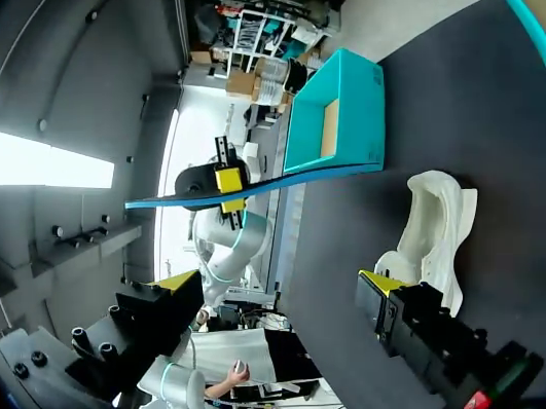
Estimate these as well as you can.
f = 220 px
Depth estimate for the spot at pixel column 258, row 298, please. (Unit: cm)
I'd estimate 217.2cm.
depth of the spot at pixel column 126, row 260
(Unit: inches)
Roughly 169.1in.
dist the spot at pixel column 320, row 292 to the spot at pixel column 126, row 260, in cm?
The distance is about 530.9cm.
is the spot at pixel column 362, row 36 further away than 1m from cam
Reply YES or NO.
YES.
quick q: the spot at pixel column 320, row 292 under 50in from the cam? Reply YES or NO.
YES.
